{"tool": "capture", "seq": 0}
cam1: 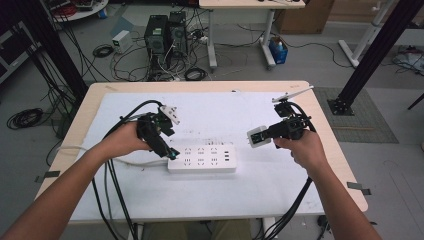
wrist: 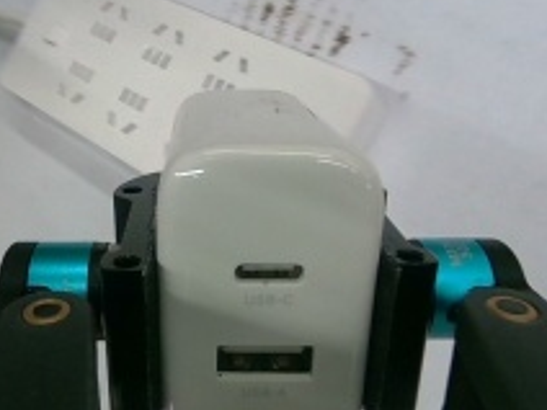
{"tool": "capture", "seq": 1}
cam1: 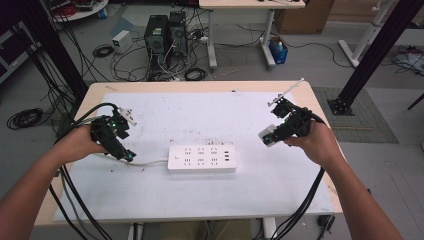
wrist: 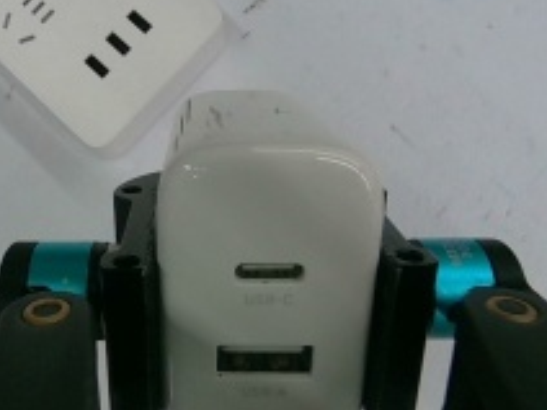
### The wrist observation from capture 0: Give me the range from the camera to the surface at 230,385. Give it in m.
0.086

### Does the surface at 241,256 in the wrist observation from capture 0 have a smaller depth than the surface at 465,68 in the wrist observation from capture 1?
Yes.

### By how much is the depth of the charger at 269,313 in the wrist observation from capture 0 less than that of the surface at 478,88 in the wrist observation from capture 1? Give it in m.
0.199

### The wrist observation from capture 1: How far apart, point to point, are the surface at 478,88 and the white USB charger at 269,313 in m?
0.232

